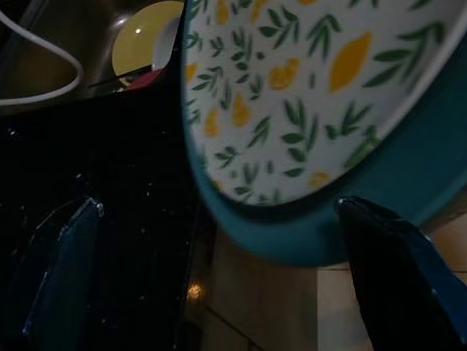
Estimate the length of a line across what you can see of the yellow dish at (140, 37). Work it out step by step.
Physical size: about 18.9 cm
Edges: (119, 74), (162, 1)
Apparent size = sqrt((162 - 119)^2 + (74 - 1)^2) = 85 px
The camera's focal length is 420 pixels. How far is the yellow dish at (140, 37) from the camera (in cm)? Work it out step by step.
Depth = focal length * physical size / apparent size = 420 * 18.9 / 85 = 93.4 cm
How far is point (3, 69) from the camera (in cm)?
72.7
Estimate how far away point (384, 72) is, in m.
0.117
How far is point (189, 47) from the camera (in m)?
0.263
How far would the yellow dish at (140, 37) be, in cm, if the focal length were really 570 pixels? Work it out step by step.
Depth = focal length * physical size / apparent size = 570 * 18.9 / 85 = 126.7 cm
